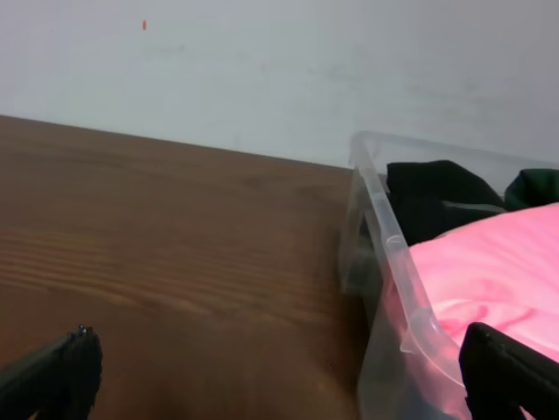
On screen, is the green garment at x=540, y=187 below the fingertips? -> no
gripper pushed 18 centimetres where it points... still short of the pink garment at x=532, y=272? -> no
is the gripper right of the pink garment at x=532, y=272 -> no
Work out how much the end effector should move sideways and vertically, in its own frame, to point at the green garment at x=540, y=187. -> right: 24 centimetres; down: 6 centimetres
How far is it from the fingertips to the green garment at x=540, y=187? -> ~35 centimetres
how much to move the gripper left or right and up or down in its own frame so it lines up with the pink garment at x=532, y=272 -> right: 15 centimetres; down: 6 centimetres
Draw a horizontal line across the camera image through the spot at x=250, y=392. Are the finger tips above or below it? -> above
